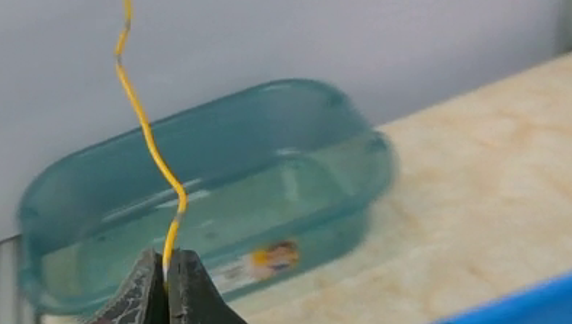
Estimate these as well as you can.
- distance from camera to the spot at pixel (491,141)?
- 0.711 m.
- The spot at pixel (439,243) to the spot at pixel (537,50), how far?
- 0.381 m.
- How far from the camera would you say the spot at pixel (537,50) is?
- 0.863 m.
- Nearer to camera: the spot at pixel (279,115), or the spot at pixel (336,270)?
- The spot at pixel (336,270).
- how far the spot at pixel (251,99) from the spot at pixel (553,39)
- 0.413 m.
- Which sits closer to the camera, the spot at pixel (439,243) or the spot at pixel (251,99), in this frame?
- The spot at pixel (439,243).
